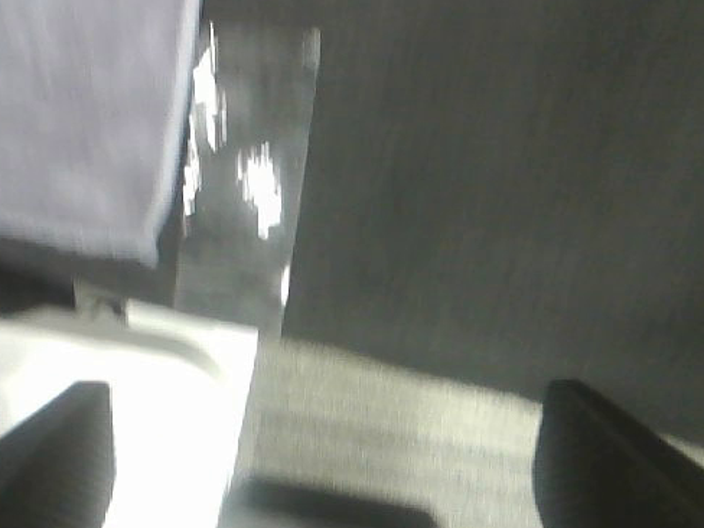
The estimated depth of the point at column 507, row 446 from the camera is 43.1 inches.
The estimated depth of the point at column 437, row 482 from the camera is 43.9 inches.
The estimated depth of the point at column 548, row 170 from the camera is 11.1 inches.
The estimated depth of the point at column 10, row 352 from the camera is 18.9 inches.
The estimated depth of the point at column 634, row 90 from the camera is 10.7 inches.
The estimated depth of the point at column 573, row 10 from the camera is 10.3 inches.
